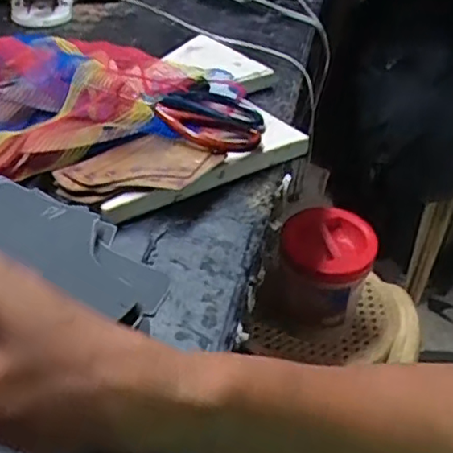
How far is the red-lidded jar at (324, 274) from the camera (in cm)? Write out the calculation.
Opposite edges: (324, 207), (324, 327)
True span ≈ 16.1 cm
Span in pixels = 327 - 207 = 120 px
Focal length ≈ 610 px
Distance = focal length * true span / span in pixels = 610 * 16.1 / 120 = 81.8 cm
